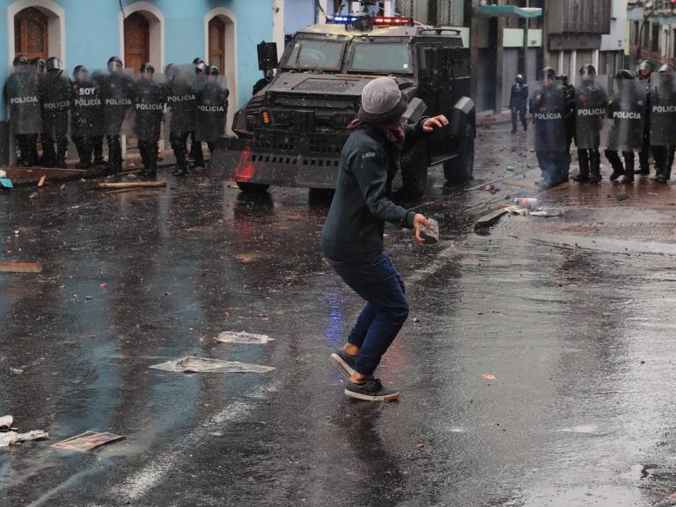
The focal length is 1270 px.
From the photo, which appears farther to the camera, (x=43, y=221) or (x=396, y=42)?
(x=396, y=42)

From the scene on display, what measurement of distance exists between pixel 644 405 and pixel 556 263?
4.84 m

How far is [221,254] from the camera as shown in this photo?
11760 millimetres

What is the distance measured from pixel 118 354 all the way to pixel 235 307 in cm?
163

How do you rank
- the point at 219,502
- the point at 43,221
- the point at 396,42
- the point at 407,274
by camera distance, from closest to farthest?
the point at 219,502 < the point at 407,274 < the point at 43,221 < the point at 396,42

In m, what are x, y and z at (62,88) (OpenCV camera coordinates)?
(-4.18, -2.50, 19.38)

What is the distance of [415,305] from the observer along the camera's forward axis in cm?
936

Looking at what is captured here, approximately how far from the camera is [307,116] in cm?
1557

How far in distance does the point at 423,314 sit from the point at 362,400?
94.2 inches

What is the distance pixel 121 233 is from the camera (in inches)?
515

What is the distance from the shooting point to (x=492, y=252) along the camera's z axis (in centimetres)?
1204

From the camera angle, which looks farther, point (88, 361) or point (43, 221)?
point (43, 221)

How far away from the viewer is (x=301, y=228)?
1371 cm

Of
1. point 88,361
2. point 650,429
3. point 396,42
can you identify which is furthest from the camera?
point 396,42

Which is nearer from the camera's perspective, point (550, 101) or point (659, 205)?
point (659, 205)

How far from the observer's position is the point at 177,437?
601cm

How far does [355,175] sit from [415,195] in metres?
10.2

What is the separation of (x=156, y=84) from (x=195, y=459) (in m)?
14.2

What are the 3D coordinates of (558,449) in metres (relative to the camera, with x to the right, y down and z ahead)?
(1.01, 0.90, 5.82)

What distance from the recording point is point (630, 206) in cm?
1551

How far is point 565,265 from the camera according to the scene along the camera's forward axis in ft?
36.9

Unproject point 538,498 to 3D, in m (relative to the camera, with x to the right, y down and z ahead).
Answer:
(0.82, 1.00, 5.17)

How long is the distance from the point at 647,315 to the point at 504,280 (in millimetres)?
1729
